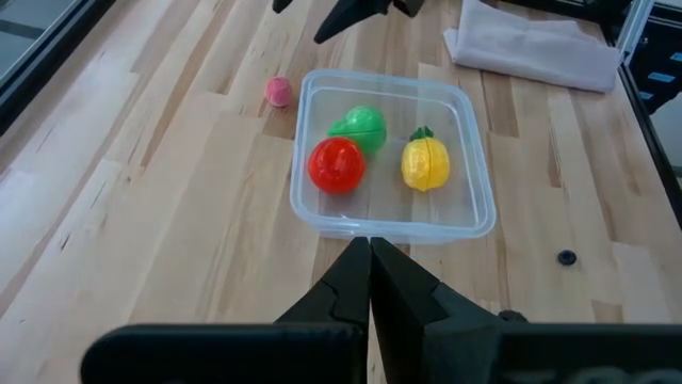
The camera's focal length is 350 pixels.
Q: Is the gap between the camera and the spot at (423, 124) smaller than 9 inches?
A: no
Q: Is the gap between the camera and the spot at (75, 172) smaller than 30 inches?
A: yes
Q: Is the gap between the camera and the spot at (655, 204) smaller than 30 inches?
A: yes
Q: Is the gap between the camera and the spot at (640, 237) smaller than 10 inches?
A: no
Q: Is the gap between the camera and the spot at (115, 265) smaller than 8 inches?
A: no
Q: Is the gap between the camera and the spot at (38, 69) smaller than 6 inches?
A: no
